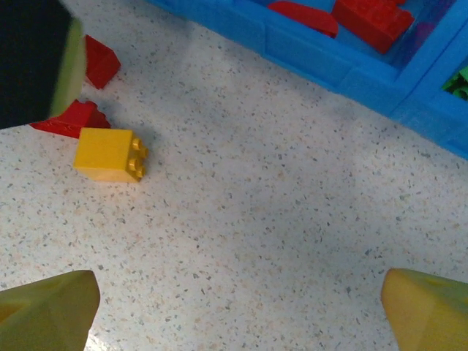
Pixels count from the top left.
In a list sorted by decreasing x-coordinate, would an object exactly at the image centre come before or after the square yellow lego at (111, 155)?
before
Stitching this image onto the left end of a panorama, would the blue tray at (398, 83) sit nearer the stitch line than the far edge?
yes
